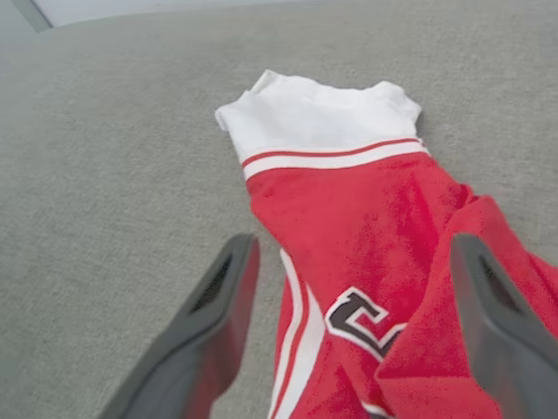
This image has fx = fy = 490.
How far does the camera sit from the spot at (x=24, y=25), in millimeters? approximately 926 mm
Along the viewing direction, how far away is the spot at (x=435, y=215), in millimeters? approximately 212 mm
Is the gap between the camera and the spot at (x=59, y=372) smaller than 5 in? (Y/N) N
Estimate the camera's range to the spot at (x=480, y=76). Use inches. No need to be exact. approximately 12 in
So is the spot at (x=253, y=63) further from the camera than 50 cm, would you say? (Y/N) N
